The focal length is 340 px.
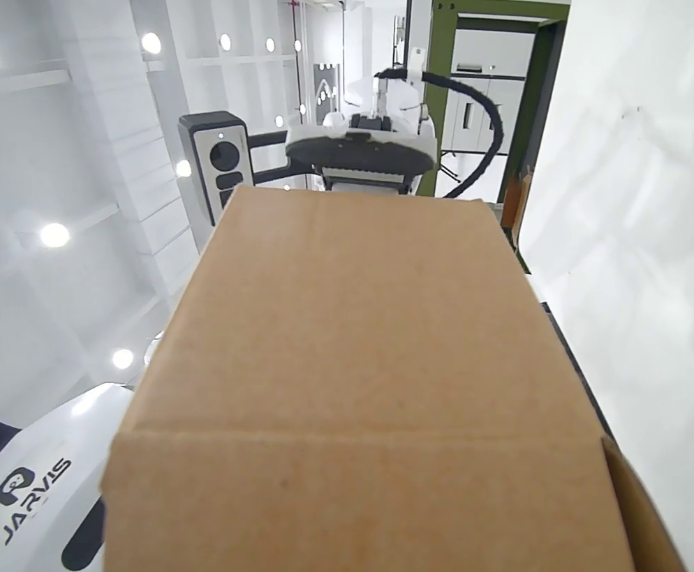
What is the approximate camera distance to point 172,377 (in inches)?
2.78

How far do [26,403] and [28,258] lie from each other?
4.586 feet

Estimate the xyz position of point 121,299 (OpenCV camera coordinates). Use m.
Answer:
(-2.690, 0.158, 4.106)

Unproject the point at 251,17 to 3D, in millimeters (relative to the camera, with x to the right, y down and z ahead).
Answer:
(-1496, -4162, 5034)

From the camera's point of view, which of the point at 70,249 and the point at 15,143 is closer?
the point at 15,143

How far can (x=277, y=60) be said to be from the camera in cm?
571.1

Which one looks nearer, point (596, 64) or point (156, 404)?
point (156, 404)

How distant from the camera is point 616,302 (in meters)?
0.280

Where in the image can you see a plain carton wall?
(357, 382)

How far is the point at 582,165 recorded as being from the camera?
0.345 metres

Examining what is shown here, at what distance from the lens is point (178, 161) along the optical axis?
4.384 metres

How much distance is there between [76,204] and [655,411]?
15.510 feet

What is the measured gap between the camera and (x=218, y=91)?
469.4cm

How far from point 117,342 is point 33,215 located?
1.597 metres

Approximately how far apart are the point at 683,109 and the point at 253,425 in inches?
12.97

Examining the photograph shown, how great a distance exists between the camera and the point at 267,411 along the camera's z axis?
66mm

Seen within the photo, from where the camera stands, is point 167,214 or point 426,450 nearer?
point 426,450

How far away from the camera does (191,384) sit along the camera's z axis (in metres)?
0.069
